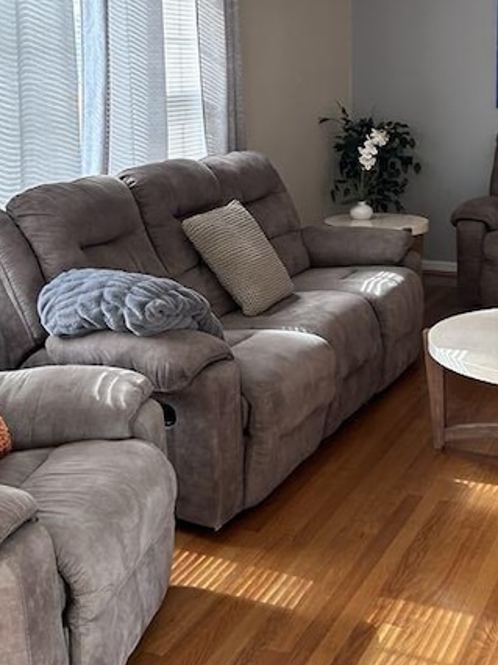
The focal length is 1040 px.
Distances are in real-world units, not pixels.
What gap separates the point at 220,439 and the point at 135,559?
77cm

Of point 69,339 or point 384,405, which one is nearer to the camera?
point 69,339

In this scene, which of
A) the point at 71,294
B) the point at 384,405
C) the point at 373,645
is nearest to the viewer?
the point at 373,645

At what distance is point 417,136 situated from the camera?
261 inches

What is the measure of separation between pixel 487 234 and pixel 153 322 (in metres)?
3.02

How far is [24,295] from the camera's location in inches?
131

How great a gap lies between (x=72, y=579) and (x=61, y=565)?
0.04m

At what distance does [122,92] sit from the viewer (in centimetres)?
417

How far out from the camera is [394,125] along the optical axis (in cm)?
625

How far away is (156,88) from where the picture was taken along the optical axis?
4341 mm

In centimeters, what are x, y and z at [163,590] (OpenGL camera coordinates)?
(-21, -64, -273)

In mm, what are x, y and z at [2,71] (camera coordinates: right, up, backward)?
(-837, 885, -3496)

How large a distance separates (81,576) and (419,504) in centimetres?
148

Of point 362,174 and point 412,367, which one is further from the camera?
point 362,174

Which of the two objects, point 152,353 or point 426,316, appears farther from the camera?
point 426,316

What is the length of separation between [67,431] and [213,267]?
4.76 ft

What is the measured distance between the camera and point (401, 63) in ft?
21.4

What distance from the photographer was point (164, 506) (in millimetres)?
2581

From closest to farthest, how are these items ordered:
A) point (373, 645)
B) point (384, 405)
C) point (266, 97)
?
point (373, 645), point (384, 405), point (266, 97)

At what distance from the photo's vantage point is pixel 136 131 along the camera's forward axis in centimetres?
429

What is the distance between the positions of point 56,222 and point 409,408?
1.69 metres

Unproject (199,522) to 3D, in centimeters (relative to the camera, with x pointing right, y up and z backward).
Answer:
(-15, -56, -322)

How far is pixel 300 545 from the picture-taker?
10.4 ft
